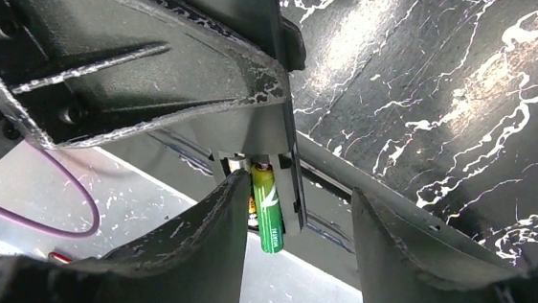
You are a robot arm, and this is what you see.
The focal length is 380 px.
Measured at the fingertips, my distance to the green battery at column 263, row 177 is 0.6 inches.
